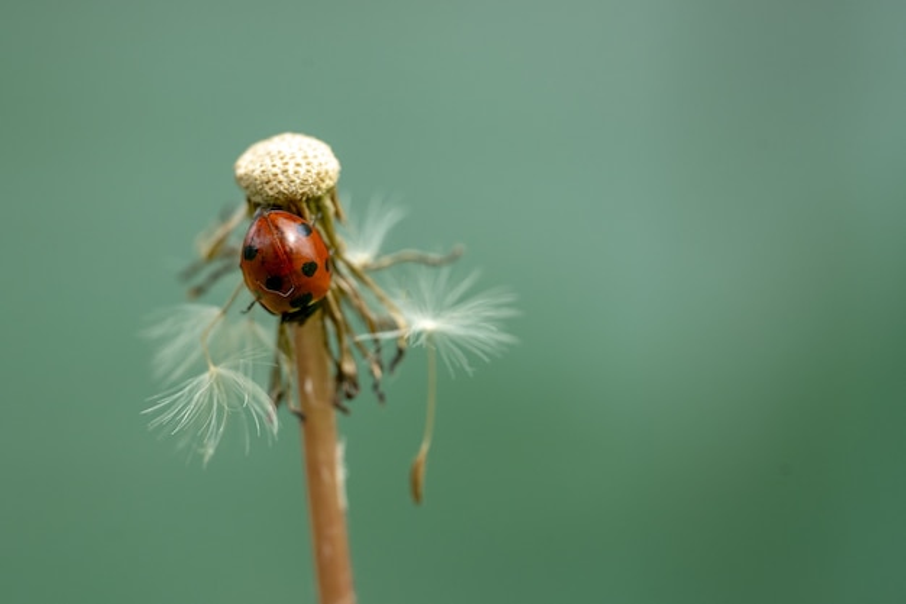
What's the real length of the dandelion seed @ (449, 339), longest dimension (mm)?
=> 16 millimeters.
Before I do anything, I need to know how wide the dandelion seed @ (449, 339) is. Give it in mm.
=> 9 millimeters.
